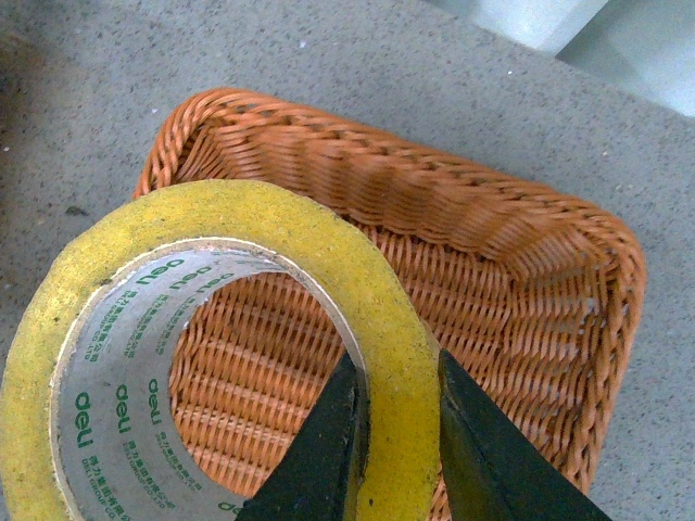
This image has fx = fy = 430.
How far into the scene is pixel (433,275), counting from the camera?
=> 26.0 centimetres
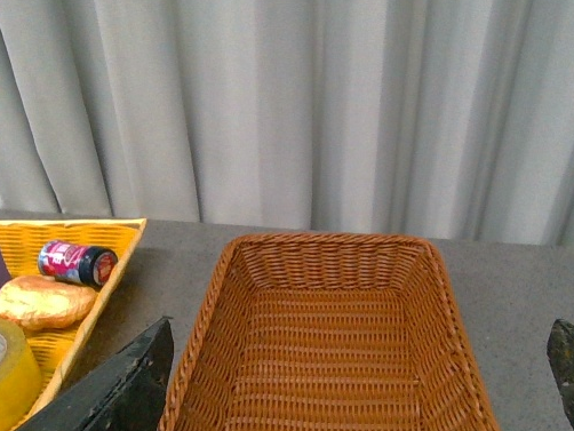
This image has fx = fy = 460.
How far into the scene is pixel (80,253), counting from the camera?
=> 53.9 centimetres
